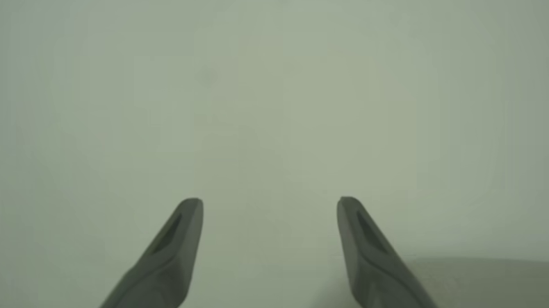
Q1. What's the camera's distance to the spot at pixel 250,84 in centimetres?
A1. 39.2

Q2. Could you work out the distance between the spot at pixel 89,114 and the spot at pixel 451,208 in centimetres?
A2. 46.3

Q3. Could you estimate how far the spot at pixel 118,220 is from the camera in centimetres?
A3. 48.1

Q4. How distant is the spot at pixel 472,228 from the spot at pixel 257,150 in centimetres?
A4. 29.3

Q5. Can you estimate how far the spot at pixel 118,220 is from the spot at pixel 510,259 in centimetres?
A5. 54.6

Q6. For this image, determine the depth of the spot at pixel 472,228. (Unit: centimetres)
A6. 41.9

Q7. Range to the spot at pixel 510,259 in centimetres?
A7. 42.9

